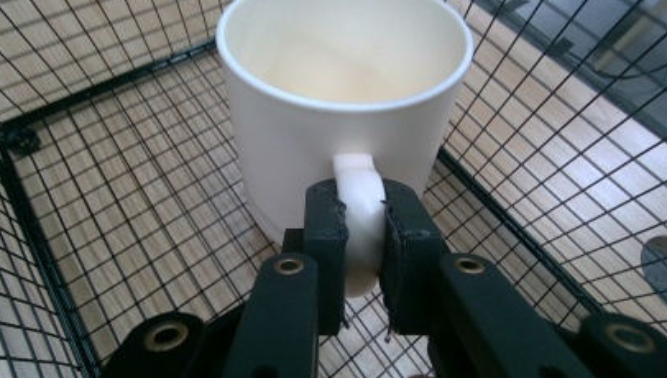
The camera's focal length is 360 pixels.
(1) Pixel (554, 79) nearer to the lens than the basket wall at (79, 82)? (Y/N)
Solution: N
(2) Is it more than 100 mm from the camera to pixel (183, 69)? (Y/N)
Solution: Y
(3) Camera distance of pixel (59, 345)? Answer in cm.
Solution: Close to 15.3 cm.
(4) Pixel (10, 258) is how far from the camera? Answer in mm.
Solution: 165 mm from the camera.
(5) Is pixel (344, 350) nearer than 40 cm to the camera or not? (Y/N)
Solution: Y
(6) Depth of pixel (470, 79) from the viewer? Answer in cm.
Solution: The camera is 25.3 cm from pixel (470, 79).
